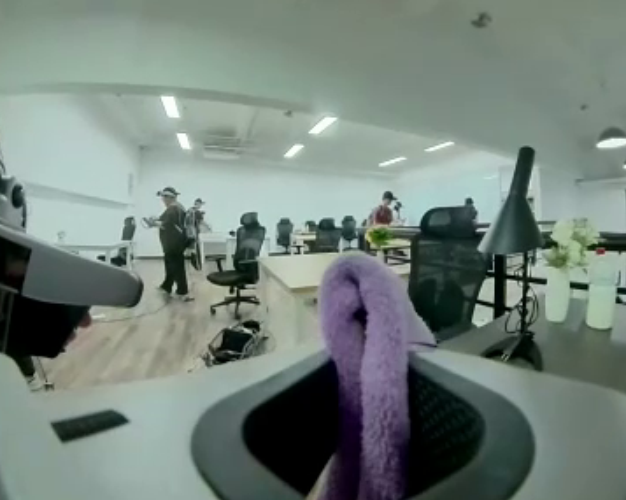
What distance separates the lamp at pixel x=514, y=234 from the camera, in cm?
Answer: 43.6 centimetres
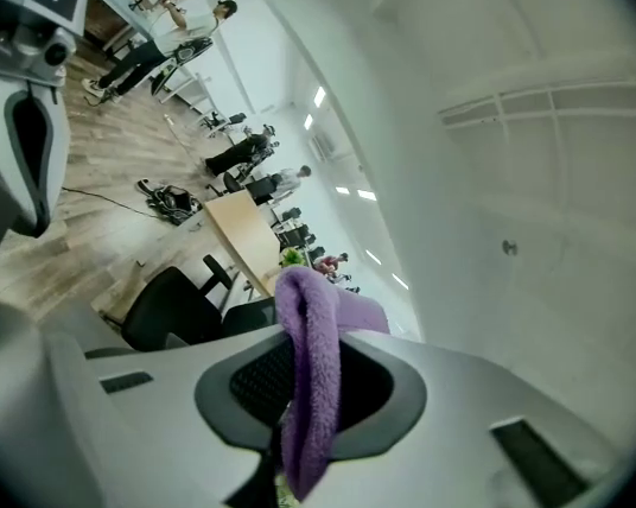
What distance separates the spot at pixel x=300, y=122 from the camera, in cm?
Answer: 443.1 centimetres
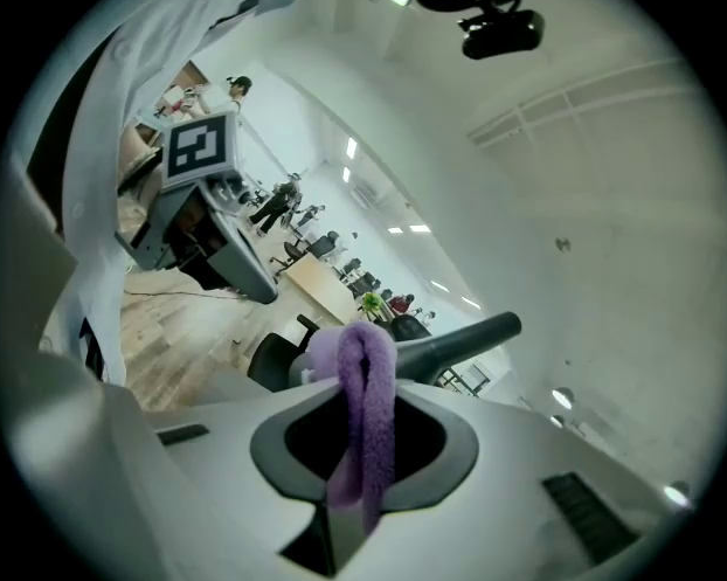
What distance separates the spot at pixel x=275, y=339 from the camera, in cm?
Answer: 101.1 centimetres
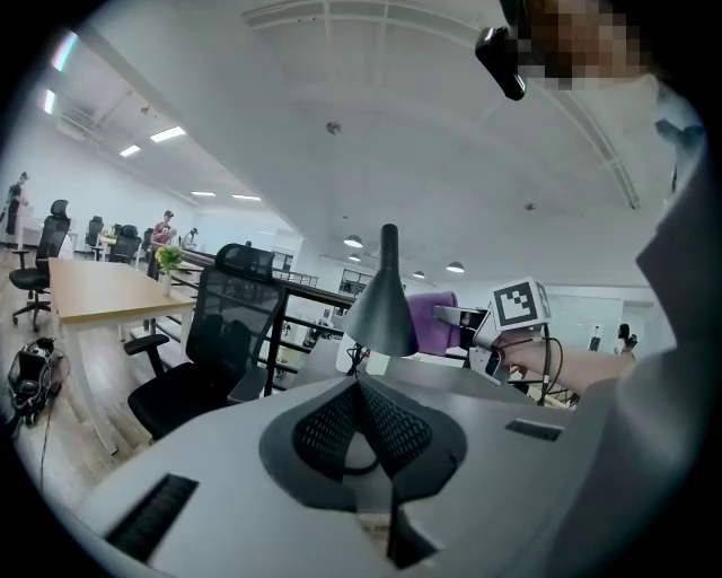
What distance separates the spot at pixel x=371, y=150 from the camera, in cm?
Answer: 242.3 centimetres
